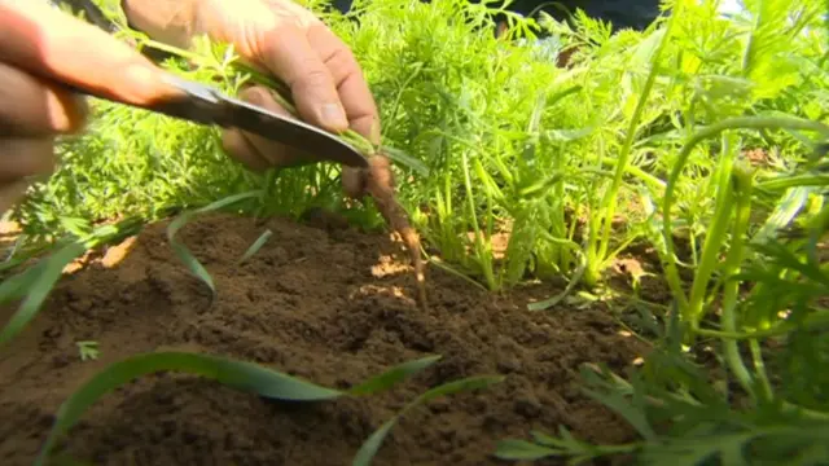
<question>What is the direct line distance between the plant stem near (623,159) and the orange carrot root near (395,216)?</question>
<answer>12.9 cm</answer>
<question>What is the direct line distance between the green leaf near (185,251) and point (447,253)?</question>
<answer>18.1 cm</answer>
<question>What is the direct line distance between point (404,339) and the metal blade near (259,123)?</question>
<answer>12.6 cm</answer>
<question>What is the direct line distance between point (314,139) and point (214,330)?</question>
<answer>11.0 cm</answer>
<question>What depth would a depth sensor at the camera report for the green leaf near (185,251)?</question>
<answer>58.5 cm</answer>
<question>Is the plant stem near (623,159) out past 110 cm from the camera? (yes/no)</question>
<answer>no</answer>
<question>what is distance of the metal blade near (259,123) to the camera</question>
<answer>57.7 cm</answer>
